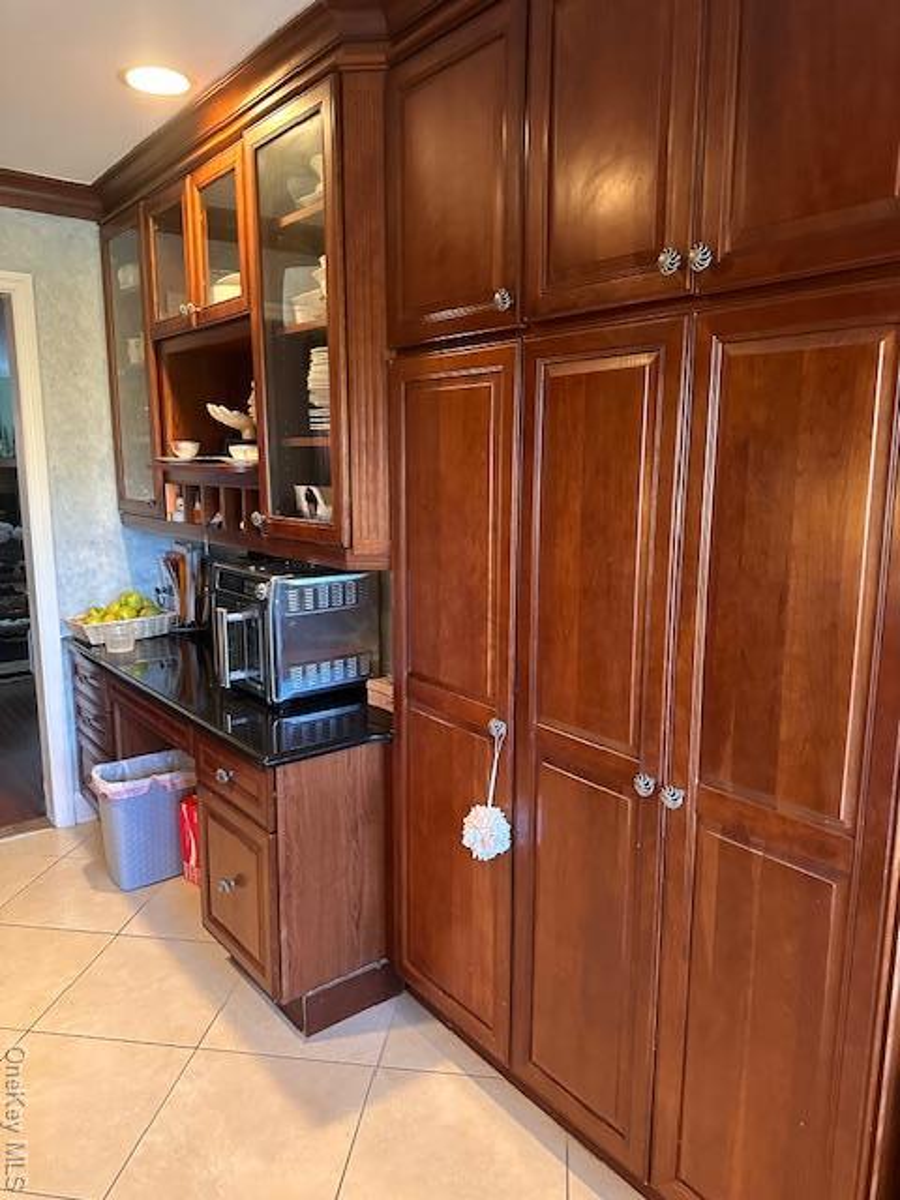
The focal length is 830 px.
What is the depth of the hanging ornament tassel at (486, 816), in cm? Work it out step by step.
Edges: (490, 721), (490, 862)
Actual size ≈ 30.3 cm
Size in pixels = 862 - 721 = 141 px
Distance = focal length · actual size / size in pixels = 830 · 30.3 / 141 = 178.4 cm
